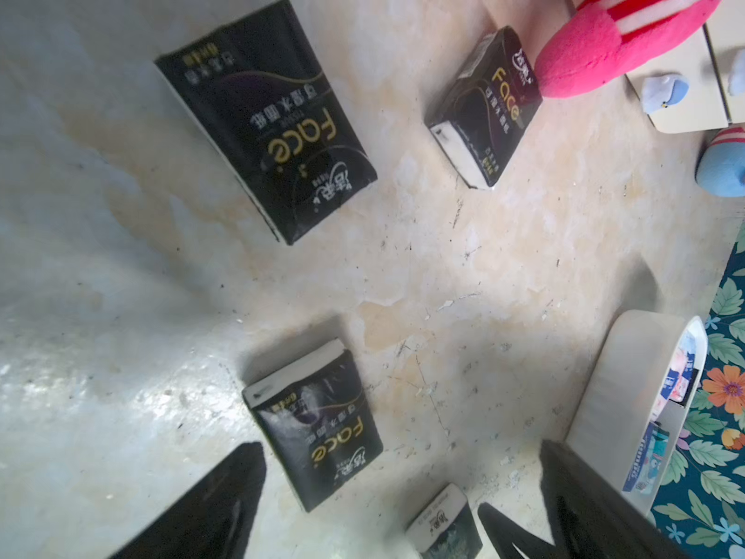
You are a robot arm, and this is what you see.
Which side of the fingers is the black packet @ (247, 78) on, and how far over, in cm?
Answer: 5.2 centimeters left to line up with the black packet @ (247, 78).
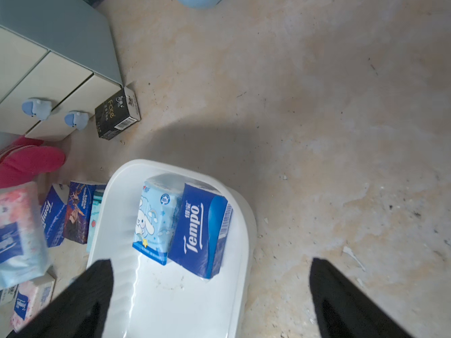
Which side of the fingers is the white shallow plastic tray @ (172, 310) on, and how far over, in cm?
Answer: 3.4 centimeters left to line up with the white shallow plastic tray @ (172, 310).
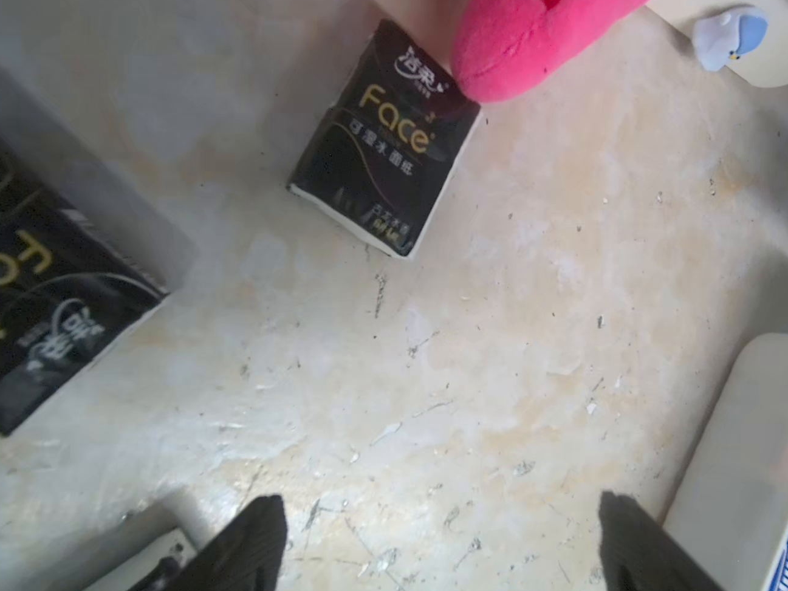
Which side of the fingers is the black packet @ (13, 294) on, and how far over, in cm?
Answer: 10.5 centimeters left to line up with the black packet @ (13, 294).
